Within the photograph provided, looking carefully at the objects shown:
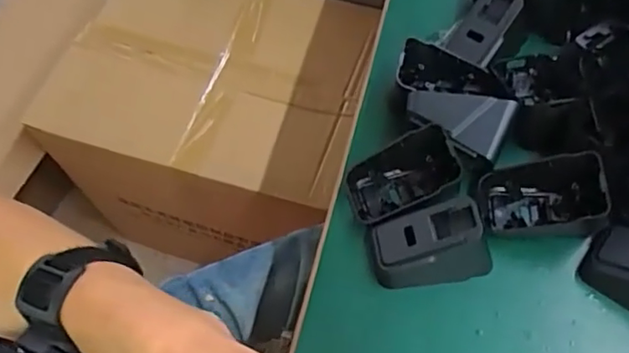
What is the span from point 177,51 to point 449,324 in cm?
69.4

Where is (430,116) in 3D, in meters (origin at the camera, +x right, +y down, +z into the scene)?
(0.072, -0.037, 0.361)

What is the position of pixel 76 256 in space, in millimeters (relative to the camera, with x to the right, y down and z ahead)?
(-129, 43, 316)

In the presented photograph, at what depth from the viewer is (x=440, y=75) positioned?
39.4 centimetres

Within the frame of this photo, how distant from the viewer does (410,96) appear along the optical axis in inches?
14.40

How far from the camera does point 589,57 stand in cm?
35.6

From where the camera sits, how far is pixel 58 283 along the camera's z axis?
0.998ft

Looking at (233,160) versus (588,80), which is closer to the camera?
(588,80)

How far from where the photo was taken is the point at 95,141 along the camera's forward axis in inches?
31.79

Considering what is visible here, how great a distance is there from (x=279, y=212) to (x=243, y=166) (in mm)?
78

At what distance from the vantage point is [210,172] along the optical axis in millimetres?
776

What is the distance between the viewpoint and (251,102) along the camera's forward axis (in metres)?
0.832

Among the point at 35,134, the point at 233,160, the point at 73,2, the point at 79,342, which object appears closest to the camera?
the point at 79,342

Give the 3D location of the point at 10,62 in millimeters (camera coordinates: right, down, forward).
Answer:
(-617, -232, 1194)

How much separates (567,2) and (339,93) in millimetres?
429

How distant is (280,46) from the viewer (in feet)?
3.016

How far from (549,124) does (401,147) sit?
0.302 feet

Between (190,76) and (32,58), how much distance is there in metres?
0.503

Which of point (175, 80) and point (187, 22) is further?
point (187, 22)

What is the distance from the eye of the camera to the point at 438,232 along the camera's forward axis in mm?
326

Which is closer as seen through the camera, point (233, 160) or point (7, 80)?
point (233, 160)

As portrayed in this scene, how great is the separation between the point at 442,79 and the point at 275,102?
0.463 meters

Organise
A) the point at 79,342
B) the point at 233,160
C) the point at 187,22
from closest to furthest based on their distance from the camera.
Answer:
the point at 79,342
the point at 233,160
the point at 187,22
